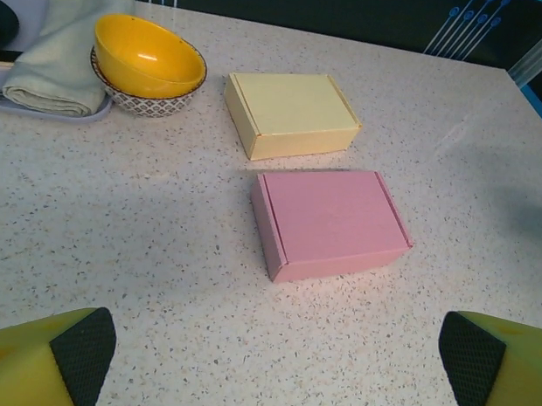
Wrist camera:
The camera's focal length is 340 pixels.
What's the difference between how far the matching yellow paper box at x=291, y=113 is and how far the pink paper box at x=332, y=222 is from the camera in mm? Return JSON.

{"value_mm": 66}

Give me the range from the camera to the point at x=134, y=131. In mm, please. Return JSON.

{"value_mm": 383}

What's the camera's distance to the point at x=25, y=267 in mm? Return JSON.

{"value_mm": 281}

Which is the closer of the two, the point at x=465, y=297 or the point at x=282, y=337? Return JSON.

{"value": "point at x=282, y=337"}

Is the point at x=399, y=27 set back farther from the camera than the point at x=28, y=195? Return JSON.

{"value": true}

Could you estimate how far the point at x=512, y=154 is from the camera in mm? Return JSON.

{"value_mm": 597}

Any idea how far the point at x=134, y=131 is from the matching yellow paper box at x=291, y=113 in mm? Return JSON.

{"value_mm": 184}

